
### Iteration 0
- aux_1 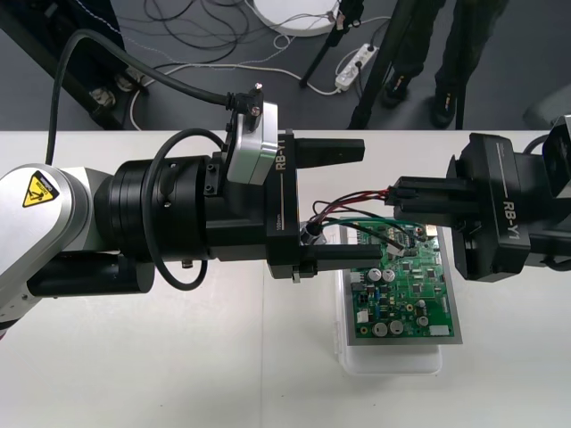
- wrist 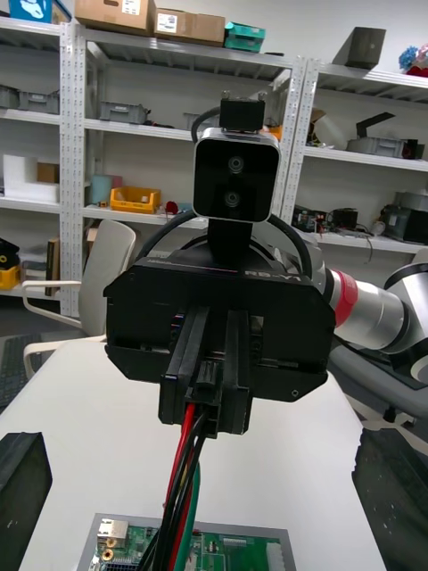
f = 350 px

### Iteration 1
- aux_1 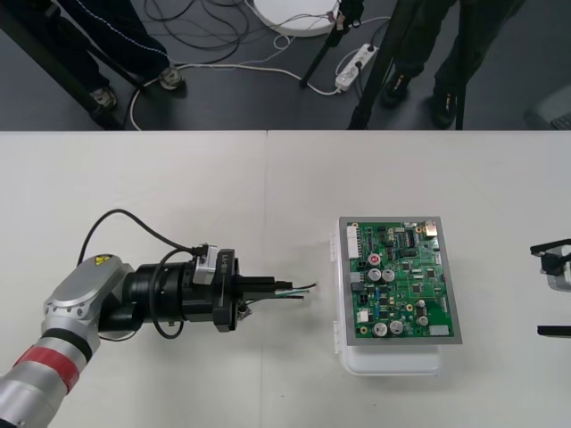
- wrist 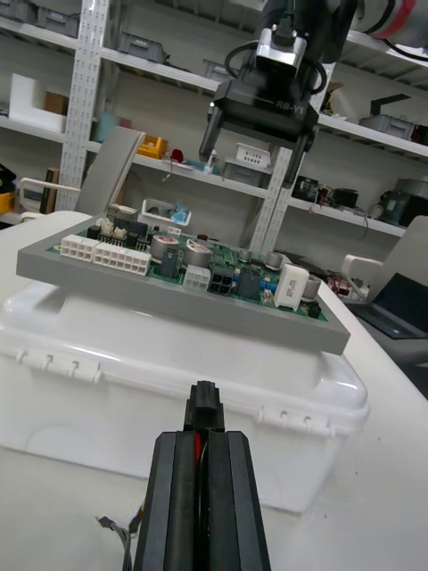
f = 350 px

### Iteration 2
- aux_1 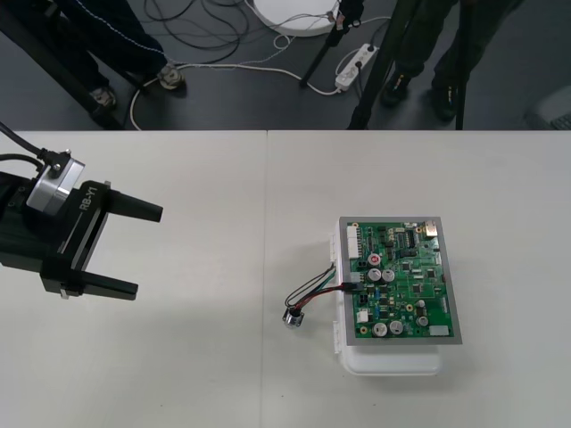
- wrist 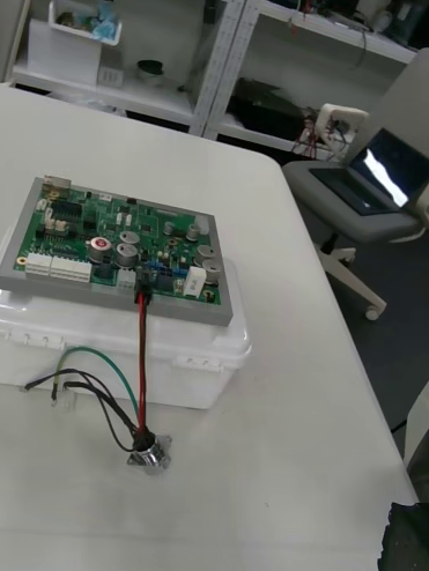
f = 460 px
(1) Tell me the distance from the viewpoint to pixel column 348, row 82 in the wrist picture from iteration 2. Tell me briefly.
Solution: It's 3.243 meters away.
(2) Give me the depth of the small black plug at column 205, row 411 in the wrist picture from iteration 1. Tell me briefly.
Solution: It's about 0.116 meters away.
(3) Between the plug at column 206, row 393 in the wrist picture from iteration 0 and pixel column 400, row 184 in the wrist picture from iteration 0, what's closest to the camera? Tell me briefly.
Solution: The plug at column 206, row 393 in the wrist picture from iteration 0.
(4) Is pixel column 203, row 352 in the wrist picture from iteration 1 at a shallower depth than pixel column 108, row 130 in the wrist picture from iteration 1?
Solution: yes
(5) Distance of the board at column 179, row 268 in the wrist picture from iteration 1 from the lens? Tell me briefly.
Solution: It's 0.226 meters away.
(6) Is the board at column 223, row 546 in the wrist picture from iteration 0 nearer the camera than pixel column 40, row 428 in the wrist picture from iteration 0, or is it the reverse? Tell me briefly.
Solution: The board at column 223, row 546 in the wrist picture from iteration 0, I think.
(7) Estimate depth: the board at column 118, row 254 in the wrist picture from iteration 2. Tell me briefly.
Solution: Around 0.386 meters.
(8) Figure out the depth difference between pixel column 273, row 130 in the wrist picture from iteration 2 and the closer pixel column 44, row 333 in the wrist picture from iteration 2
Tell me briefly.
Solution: Depth difference is 2.663 meters.
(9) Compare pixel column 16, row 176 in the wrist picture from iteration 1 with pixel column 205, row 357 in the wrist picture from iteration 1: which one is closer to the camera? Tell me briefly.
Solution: Closer: pixel column 205, row 357 in the wrist picture from iteration 1
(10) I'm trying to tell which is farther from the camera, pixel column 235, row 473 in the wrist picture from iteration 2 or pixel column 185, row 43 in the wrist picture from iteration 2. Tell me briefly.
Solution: Pixel column 185, row 43 in the wrist picture from iteration 2.
